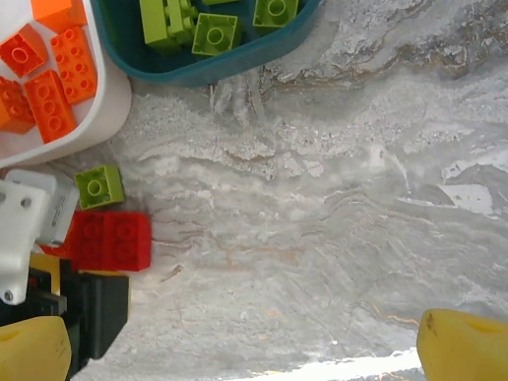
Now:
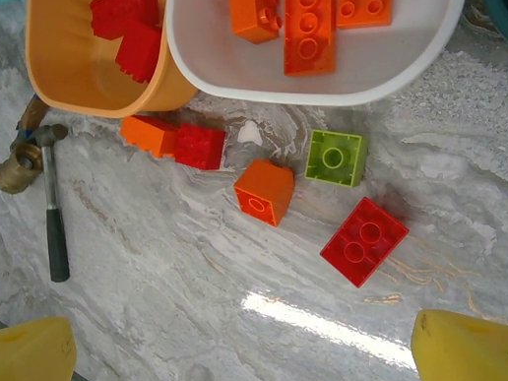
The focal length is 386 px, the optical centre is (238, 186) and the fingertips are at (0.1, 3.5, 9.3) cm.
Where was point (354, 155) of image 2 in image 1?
[105, 179]
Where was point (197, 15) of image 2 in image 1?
out of view
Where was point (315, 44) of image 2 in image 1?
[58, 119]
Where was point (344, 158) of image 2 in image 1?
[101, 184]
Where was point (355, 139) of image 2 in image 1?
[102, 168]
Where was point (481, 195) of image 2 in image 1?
[194, 173]
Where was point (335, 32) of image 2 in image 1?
[70, 108]
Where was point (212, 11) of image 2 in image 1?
out of view
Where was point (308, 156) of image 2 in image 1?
[79, 193]
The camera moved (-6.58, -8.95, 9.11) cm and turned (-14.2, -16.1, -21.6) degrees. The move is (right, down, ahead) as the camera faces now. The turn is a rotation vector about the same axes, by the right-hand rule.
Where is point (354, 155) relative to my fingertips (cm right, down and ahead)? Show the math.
Match in image 1: (105, 179)
Lens distortion: small
With the camera's turn undone = (105, 179) rotated by (14.2, 16.1, 21.6) degrees = (243, 56)
Disparity in x = 243 - 354 = -111 px
Pixels from centre = 243 - 238 = 5 px
Depth = (focal length × move right - pixels from centre × move ahead) / disparity = (386 × (-6.58) - 5 × 9.11) / (-111) = (-2539.88 - 45.55) / (-111) = -2585.43 / (-111) = 23.3 cm
Right of the camera = (x - centre x) × depth / focal length = (354 - 238) × 23.3 / 386 = 7.0 cm
Down from the camera = (y - centre y) × depth / focal length = (155 - 186) × 23.3 / 386 = -1.9 cm
From the fingertips = (right, down, depth) - fingertips = (7.0, -1.9, 23.3) - (0.1, 3.5, 9.3) = (6.9, -5.4, 14.0) cm
Between the fingers? no
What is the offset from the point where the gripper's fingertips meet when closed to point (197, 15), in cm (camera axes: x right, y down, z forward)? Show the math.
Match in image 1: out of view, so can't triangulate
Estimated depth ≈ 25.2 cm
Right of the camera = (x - centre x) × depth / focal length = (197 - 238) × 25.2 / 386 = -2.7 cm
Down from the camera = (y - centre y) × depth / focal length = (15 - 186) × 25.2 / 386 = -11.2 cm
From the fingertips = (right, down, depth) - fingertips = (-2.7, -11.2, 25.2) - (0.1, 3.5, 9.3) = (-2.8, -14.7, 15.9) cm
Between the fingers? no
